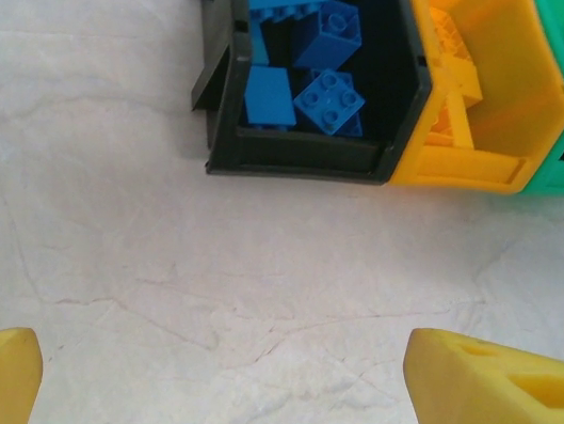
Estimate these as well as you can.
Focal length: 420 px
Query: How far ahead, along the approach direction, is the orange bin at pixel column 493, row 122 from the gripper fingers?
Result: 241 millimetres more.
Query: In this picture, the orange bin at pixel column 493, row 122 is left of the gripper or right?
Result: My answer: right.
